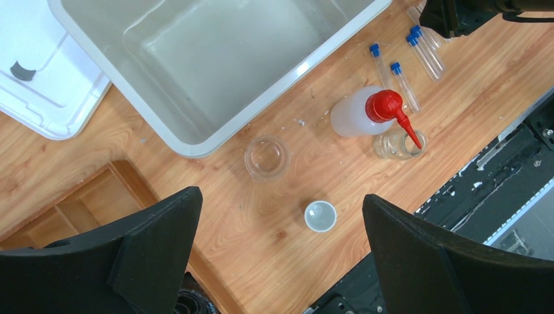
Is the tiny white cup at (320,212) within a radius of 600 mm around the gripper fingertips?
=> yes
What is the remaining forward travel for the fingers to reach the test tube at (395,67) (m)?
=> 0.303 m
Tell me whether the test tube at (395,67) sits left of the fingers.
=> no
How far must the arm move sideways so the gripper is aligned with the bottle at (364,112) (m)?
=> right by 0.090 m
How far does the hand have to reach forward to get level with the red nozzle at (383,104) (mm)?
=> 148 mm
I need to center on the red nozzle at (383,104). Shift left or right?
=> right
